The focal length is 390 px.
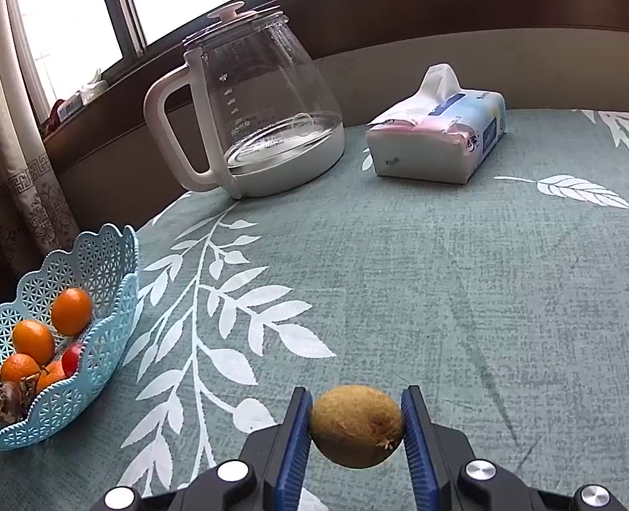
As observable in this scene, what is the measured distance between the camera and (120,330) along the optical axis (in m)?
0.209

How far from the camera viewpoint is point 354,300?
21.8cm

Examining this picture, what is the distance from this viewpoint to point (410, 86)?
507 millimetres

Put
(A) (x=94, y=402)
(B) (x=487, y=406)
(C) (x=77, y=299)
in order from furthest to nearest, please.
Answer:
(C) (x=77, y=299) > (A) (x=94, y=402) > (B) (x=487, y=406)

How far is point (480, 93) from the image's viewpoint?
33.5 cm

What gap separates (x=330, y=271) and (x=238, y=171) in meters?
0.209

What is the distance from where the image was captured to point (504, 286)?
0.187 m

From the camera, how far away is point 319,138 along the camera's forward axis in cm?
38.9

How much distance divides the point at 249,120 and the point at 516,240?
0.291 metres

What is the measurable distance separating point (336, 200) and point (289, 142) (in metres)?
0.105

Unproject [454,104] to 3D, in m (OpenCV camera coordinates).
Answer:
(0.122, -0.141, 0.314)

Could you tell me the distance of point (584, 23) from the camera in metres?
0.355

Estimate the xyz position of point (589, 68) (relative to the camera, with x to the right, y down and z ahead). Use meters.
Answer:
(0.363, -0.275, 0.384)

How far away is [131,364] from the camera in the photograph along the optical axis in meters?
0.240

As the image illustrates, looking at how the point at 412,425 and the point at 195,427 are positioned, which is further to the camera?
the point at 195,427

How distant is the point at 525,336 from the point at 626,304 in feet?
0.200

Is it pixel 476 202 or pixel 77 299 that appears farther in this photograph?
pixel 77 299
